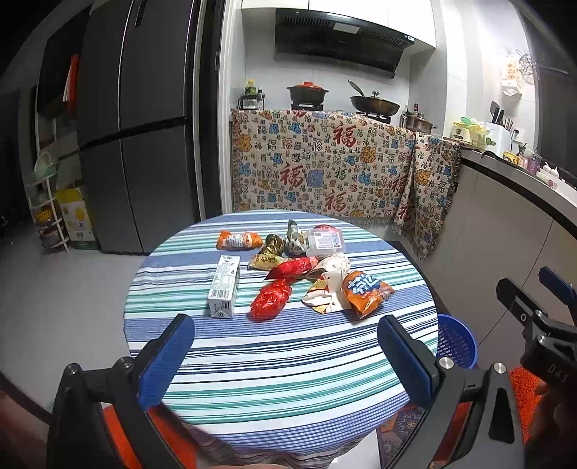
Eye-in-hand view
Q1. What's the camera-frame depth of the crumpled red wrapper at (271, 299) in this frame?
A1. 35.1 cm

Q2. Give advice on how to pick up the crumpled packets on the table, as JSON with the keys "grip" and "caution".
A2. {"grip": "pinch gently at a raised fold", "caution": "avoid squeezing hard, as the thin material may tear"}

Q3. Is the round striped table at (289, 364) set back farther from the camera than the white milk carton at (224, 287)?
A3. no

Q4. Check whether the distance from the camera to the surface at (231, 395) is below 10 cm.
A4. no

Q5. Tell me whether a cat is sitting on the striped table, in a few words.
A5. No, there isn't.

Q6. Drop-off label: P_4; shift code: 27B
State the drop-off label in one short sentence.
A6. The drop-off label is P_4.

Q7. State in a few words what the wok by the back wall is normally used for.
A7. Frying or stir-frying food.

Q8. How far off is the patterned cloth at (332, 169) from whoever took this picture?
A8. 105.5 cm

